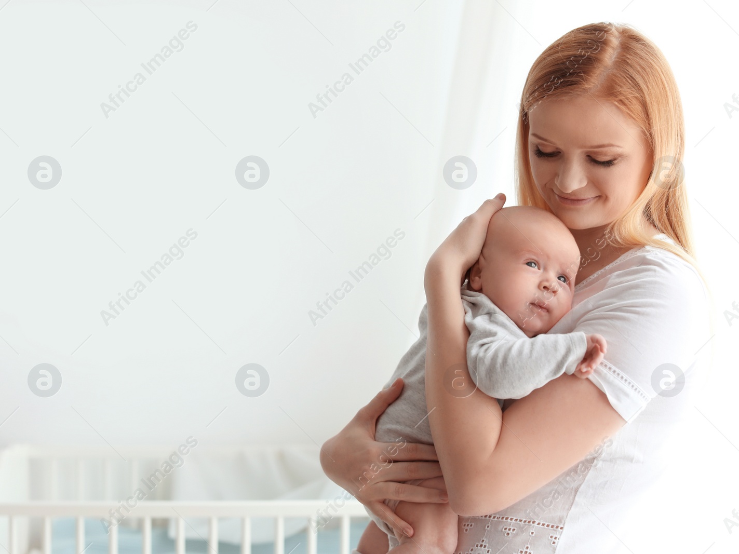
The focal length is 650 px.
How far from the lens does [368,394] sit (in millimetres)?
2954

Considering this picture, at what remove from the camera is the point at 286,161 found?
2753mm

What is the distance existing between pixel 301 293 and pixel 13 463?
135 centimetres

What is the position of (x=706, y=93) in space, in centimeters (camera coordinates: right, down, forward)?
(61, -33, 117)

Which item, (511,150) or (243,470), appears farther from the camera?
(243,470)

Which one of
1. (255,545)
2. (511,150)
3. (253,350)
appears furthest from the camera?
(253,350)

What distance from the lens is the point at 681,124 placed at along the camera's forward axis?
973mm

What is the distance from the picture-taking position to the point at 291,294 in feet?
9.30

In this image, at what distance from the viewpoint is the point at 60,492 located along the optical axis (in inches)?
107

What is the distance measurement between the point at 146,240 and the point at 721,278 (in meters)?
2.20

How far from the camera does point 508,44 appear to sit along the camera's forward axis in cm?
182

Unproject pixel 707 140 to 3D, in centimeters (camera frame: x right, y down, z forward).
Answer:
(61, -24, 117)

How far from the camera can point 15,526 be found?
6.52 ft

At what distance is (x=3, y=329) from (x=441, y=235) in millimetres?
1861

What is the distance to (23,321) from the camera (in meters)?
2.67

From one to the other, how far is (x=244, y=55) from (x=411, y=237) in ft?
3.43

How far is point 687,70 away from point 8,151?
2495 millimetres

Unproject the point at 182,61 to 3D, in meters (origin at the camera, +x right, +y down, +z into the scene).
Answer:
(-0.78, -0.89, 2.66)

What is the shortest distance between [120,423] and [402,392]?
2150 mm

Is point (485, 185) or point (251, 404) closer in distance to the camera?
point (485, 185)

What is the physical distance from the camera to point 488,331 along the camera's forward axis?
0.84 meters

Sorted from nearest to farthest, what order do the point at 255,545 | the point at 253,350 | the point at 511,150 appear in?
the point at 511,150 → the point at 255,545 → the point at 253,350

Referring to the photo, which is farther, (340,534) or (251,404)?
(251,404)
